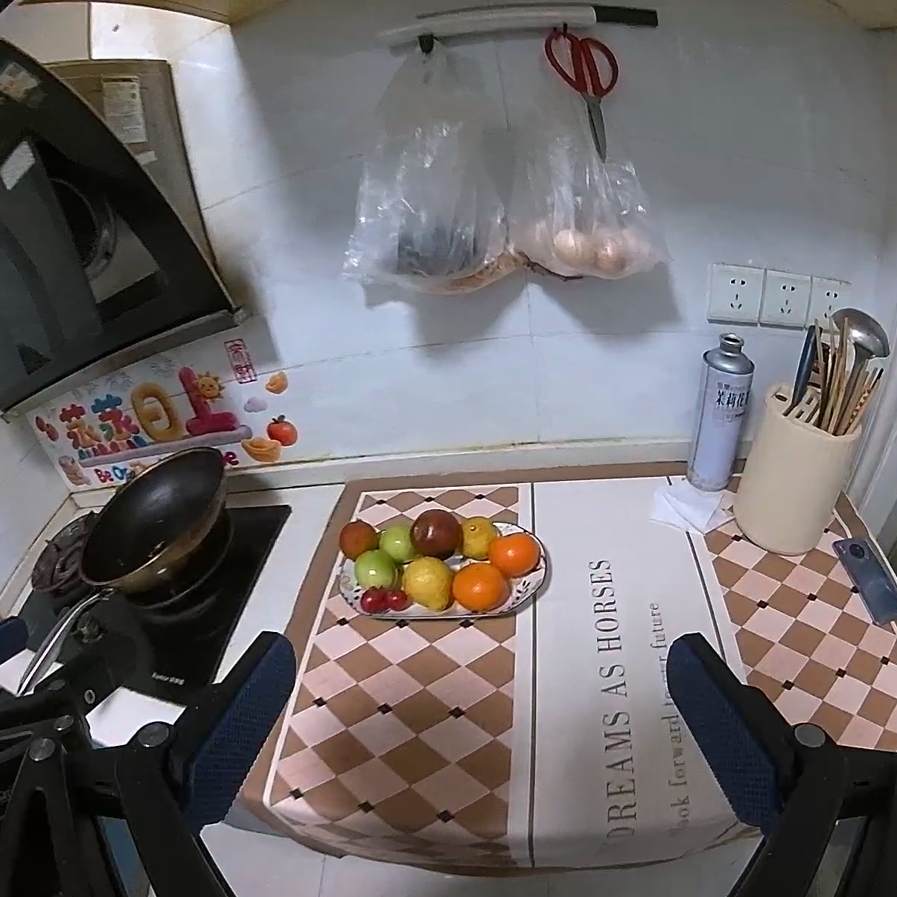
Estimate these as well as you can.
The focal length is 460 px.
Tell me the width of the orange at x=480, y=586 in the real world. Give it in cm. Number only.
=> 6.5
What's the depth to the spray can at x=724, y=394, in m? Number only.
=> 0.561
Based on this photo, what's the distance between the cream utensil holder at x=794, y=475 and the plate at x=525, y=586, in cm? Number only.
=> 37.6
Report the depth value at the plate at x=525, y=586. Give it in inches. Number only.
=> 22.5
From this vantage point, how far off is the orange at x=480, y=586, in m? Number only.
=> 0.529
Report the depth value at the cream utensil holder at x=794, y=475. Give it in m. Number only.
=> 0.479
